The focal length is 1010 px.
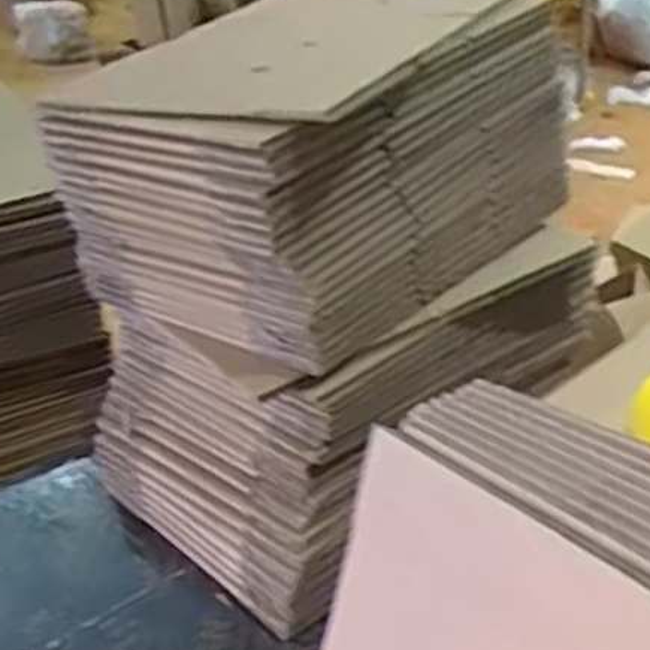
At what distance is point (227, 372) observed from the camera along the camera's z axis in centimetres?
94.7

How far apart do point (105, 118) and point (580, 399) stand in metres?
0.49

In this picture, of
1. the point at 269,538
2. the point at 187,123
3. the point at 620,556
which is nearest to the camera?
the point at 620,556

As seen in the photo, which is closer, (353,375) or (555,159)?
(353,375)

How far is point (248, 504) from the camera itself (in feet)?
3.12

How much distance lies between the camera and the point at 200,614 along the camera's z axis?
96.1 cm

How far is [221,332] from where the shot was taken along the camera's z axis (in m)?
0.94

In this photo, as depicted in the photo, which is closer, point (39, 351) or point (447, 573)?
point (447, 573)

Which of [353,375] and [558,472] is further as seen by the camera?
[353,375]

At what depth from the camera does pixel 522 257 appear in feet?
3.45

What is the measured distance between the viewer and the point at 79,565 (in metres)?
1.04

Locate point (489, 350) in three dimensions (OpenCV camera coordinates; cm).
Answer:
(16.7, 2.6, 102.3)

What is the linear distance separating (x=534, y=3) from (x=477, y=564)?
618mm

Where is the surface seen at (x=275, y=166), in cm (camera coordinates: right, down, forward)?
(-3.8, -12.2, 79.3)

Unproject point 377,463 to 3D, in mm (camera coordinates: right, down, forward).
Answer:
(35, 92, 666)

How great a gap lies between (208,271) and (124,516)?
33.5cm

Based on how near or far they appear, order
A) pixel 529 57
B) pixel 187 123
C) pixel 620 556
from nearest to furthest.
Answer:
pixel 620 556, pixel 187 123, pixel 529 57

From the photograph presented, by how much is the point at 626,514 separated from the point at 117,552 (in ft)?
2.15

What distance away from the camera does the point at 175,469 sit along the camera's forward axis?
1061 millimetres

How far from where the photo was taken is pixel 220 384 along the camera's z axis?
0.97m

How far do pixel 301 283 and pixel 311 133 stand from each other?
11.9cm

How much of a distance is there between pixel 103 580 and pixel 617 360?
1.802 feet

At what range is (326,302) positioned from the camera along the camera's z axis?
2.815 feet
